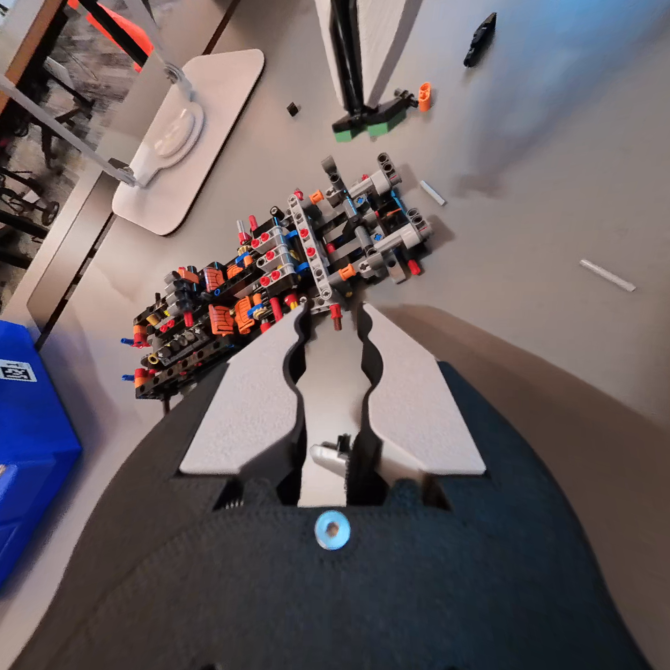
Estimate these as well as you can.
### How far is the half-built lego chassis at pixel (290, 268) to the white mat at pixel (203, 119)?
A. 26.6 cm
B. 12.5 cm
A

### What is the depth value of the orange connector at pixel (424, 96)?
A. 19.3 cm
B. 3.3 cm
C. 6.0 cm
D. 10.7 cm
A

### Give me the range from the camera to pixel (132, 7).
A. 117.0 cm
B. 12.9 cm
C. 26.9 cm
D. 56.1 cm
C

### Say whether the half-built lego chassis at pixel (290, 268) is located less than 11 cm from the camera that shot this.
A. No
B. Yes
A

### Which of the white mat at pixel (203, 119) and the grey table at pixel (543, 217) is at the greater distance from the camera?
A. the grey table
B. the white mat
B

